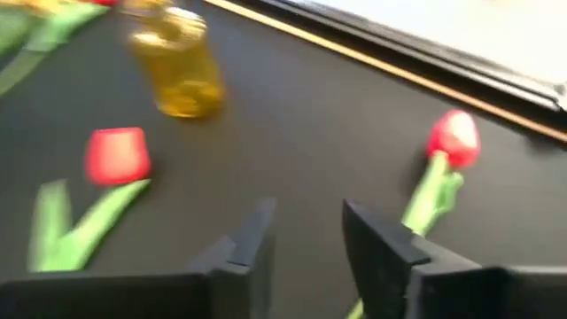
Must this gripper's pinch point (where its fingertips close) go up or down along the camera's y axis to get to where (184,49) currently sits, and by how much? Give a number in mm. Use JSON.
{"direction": "up", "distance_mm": 100}

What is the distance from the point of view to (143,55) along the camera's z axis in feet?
0.71

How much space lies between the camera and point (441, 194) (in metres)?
0.20

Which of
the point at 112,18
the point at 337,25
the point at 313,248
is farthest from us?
the point at 112,18

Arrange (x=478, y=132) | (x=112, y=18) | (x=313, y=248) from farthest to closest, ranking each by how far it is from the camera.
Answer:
(x=112, y=18)
(x=478, y=132)
(x=313, y=248)

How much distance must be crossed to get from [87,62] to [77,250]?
0.772 feet

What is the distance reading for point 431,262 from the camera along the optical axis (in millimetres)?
61

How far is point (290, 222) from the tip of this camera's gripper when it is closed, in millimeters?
103

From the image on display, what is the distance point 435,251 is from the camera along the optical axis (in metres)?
0.07

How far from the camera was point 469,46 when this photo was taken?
30.1 cm

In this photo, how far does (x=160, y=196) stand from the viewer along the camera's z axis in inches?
8.93

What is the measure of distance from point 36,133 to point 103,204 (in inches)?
5.25

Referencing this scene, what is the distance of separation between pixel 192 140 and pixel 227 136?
31mm

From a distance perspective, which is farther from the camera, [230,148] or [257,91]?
[257,91]

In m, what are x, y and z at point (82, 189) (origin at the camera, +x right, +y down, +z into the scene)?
(-0.170, 0.025, 0.235)

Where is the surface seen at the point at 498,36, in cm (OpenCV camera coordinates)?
(22.5, -13.2, 30.6)

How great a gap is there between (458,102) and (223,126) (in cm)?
21.5

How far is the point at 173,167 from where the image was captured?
0.24 meters

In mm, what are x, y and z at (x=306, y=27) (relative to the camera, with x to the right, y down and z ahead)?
(20, -150, 328)

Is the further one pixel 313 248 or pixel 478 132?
pixel 478 132

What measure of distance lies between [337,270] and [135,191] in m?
0.17

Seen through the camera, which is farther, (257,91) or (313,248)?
(257,91)

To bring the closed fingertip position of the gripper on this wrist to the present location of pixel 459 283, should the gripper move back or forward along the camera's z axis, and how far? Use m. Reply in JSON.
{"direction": "back", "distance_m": 0.064}

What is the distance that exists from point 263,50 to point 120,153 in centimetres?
18.4

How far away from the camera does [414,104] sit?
262mm

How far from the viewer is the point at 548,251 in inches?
7.31

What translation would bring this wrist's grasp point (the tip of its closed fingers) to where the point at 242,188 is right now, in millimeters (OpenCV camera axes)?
(-47, 4, 117)
